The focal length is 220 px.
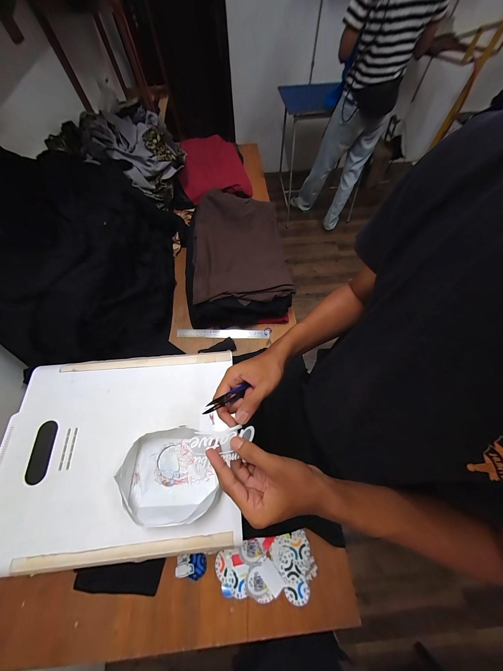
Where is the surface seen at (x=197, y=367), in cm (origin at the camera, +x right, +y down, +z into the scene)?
(-13.8, 8.2, 56.8)

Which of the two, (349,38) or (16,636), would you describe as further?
(349,38)

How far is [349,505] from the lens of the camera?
0.258 meters

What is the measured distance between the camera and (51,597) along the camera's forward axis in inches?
20.08

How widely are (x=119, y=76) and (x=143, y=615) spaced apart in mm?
2396

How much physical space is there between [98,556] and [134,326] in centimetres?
51.0

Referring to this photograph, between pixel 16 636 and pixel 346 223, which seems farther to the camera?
pixel 346 223

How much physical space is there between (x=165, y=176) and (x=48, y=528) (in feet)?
3.887

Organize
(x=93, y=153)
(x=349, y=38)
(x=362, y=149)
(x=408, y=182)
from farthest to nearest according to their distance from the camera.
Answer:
(x=362, y=149) → (x=349, y=38) → (x=93, y=153) → (x=408, y=182)

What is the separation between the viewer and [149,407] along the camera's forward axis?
532 millimetres

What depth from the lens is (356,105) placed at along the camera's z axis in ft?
4.411

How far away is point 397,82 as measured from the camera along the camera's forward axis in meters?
1.310

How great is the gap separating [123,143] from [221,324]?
0.904 meters

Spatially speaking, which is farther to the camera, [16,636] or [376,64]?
[376,64]

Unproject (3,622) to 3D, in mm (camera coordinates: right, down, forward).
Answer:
(-548, 634, 491)

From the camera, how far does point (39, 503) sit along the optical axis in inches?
17.38

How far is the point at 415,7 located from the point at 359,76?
0.282m

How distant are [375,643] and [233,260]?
1760 mm

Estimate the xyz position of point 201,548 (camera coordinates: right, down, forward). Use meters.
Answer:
(-0.095, 0.403, 0.420)

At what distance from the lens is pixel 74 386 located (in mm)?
539

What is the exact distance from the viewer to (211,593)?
507 millimetres

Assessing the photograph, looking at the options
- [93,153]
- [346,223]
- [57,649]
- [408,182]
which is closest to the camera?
[408,182]

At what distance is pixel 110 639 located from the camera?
473 mm
